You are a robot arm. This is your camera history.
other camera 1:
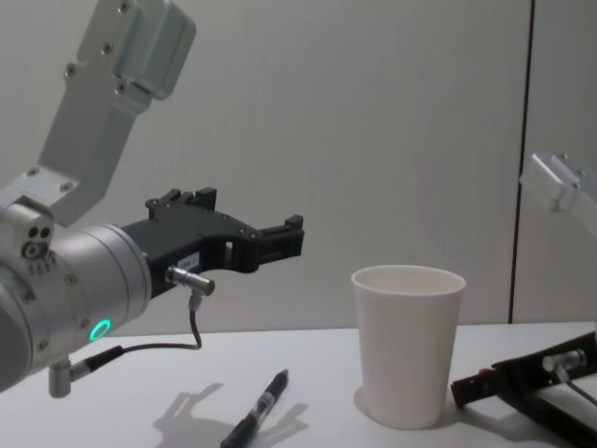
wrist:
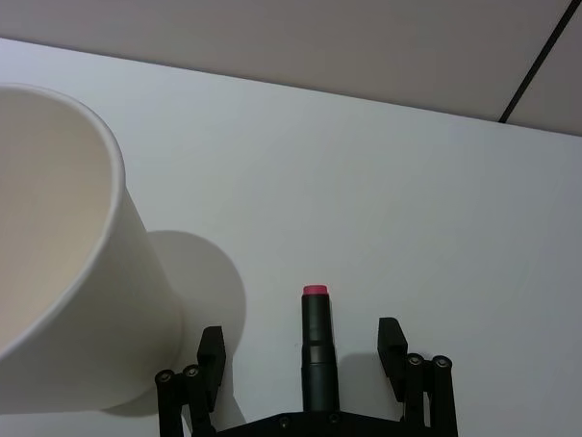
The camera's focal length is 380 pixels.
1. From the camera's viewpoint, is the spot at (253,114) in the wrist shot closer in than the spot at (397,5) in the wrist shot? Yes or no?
No
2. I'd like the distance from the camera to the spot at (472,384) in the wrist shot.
About 17.7cm
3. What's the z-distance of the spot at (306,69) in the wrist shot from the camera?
About 26.4cm
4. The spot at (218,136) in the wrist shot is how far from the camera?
About 25.6cm
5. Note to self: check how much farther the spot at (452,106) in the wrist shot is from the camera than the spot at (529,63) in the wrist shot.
About 4.0cm
